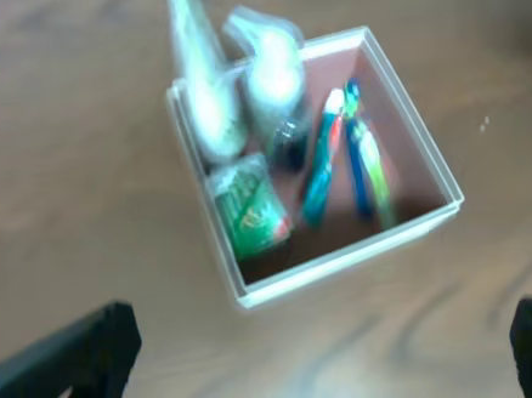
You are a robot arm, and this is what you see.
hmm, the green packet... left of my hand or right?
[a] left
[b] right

[a] left

